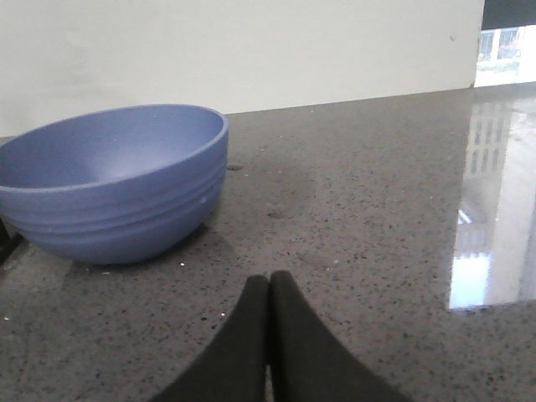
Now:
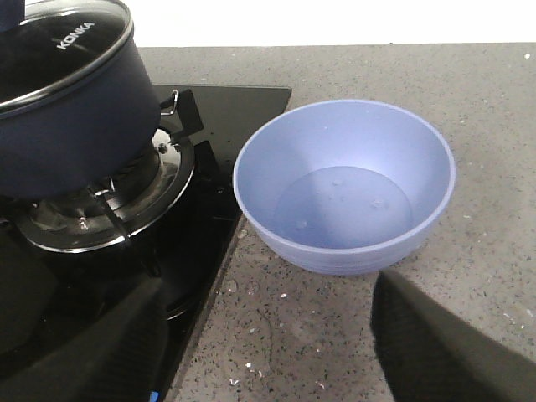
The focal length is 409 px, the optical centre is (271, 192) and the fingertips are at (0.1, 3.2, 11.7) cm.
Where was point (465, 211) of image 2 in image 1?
[266, 201]
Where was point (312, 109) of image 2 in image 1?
[98, 118]
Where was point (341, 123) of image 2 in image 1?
[131, 133]
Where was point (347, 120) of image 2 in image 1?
[137, 128]
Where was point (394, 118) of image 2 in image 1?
[180, 117]
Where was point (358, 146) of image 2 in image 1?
[147, 153]
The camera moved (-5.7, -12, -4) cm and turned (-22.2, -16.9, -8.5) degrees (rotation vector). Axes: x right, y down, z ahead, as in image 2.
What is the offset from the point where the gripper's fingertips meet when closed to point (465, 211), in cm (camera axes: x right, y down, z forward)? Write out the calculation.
In image 1: (266, 201)
Lens distortion: small
Without the rotation = (266, 201) rotated by (22.2, 16.9, 8.5) degrees = (407, 40)
Parallax in y = 40 - 211 = -171 px
Pixels from centre = 40 - 192 = -152 px
Depth = (focal length · move down - pixels from centre · move ahead) / parallax = (409 · (-12) - (-152) · (-4)) / (-171) = (-4908 - 608) / (-171) = -5516 / (-171) = 32.3 cm
Right of the camera = (x - centre x) · depth / focal length = (465 - 271) · 32.3 / 409 = 15.3 cm
Down from the camera = (y - centre y) · depth / focal length = (211 - 192) · 32.3 / 409 = 1.5 cm
Offset = (right, down, depth) - fingertips = (15.3, 1.5, 32.3) - (0.1, 3.2, 11.7) = (15.2, -1.7, 20.6) cm
Is that point where the fingertips would close? no
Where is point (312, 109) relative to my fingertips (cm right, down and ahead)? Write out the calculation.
In image 1: (98, 118)
Lens distortion: small
Without the rotation = (98, 118) rotated by (22.2, 16.9, 8.5) degrees = (238, -74)
Parallax in y = -74 - 109 = -183 px
Pixels from centre = -74 - 192 = -266 px
Depth = (focal length · move down - pixels from centre · move ahead) / parallax = (409 · (-12) - (-266) · (-4)) / (-183) = (-4908 - 1064) / (-183) = -5972 / (-183) = 32.6 cm
Right of the camera = (x - centre x) · depth / focal length = (312 - 271) · 32.6 / 409 = 3.3 cm
Down from the camera = (y - centre y) · depth / focal length = (109 - 192) · 32.6 / 409 = -6.6 cm
Offset = (right, down, depth) - fingertips = (3.3, -6.6, 32.6) - (0.1, 3.2, 11.7) = (3.2, -9.8, 20.9) cm
Is that point where the fingertips would close? no
